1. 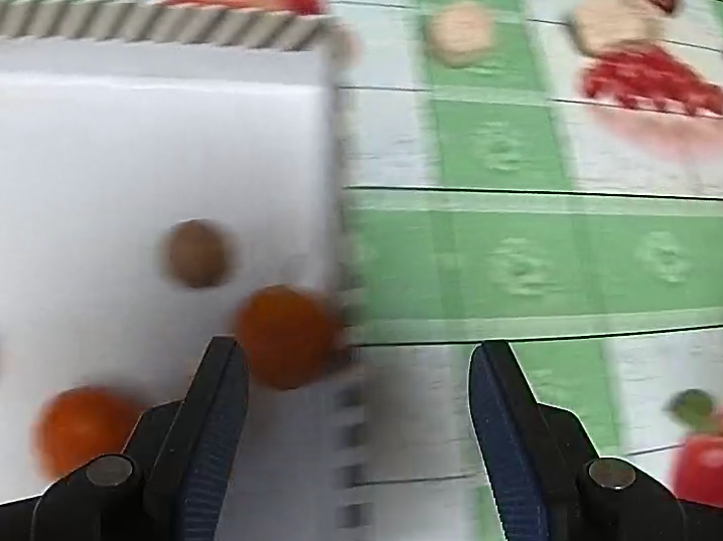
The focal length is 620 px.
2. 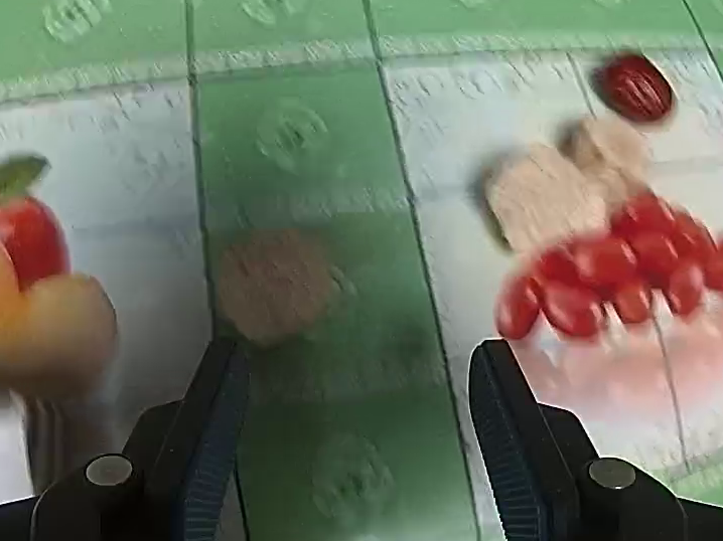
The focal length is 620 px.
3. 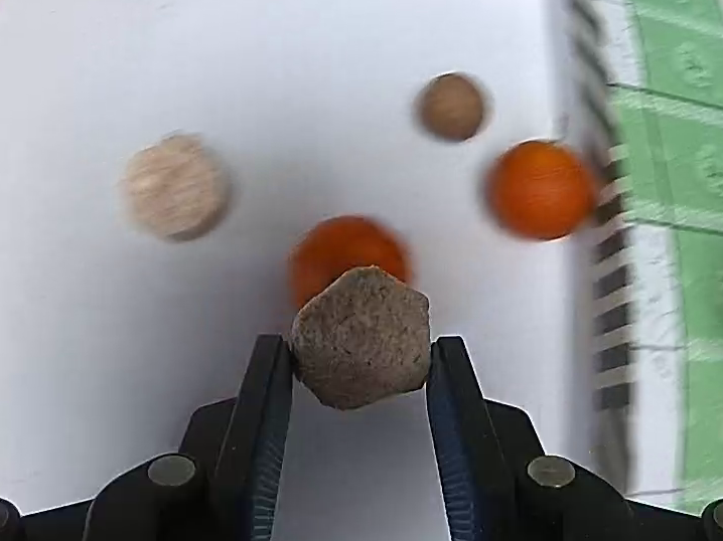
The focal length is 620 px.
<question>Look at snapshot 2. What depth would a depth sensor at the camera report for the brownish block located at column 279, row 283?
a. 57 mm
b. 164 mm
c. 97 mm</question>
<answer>b. 164 mm</answer>
